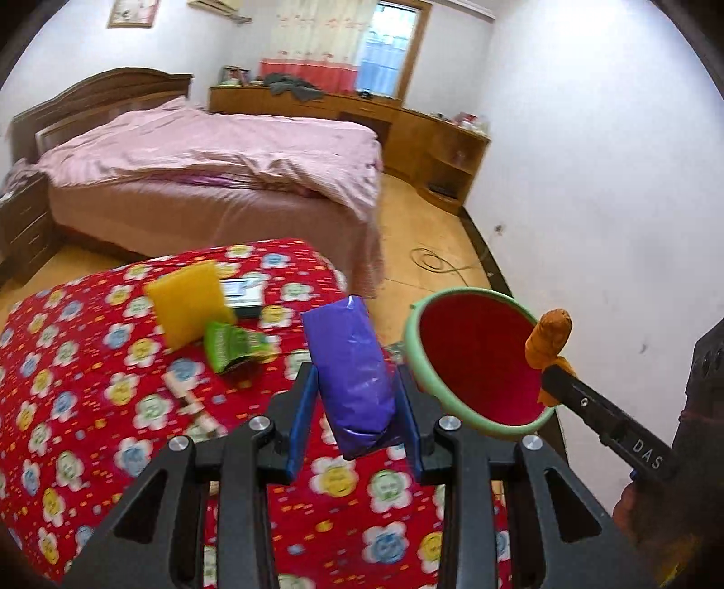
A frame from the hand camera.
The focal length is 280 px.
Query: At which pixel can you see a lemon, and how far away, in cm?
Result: not found
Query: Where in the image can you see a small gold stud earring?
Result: not visible
Query: Where in the image can you see any box?
Result: x=245, y=294
Query: distance camera the spot at x=296, y=92
(Unit: cm)
Result: roughly 239.7 centimeters
